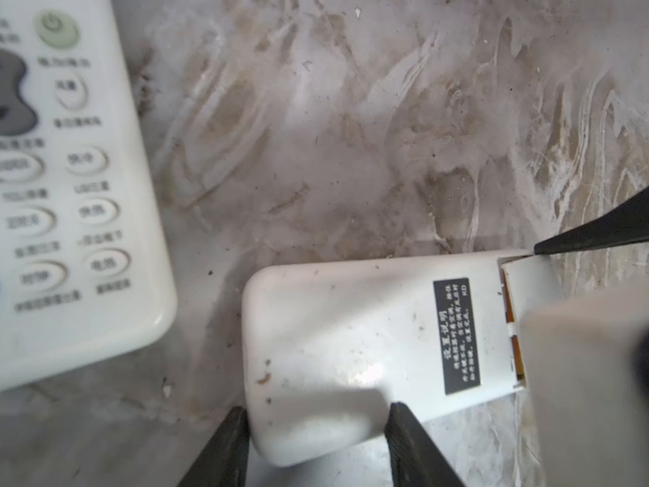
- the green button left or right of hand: left
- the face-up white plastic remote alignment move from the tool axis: left 2.4 in and up 2.0 in
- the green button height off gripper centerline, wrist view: up 3.9 in
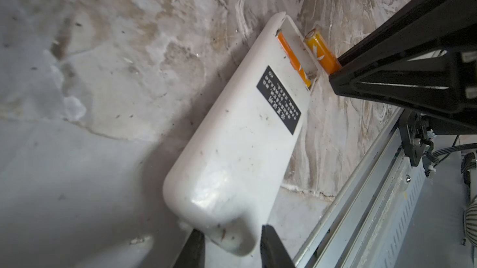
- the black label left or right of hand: right
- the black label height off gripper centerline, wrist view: up 1.9 in
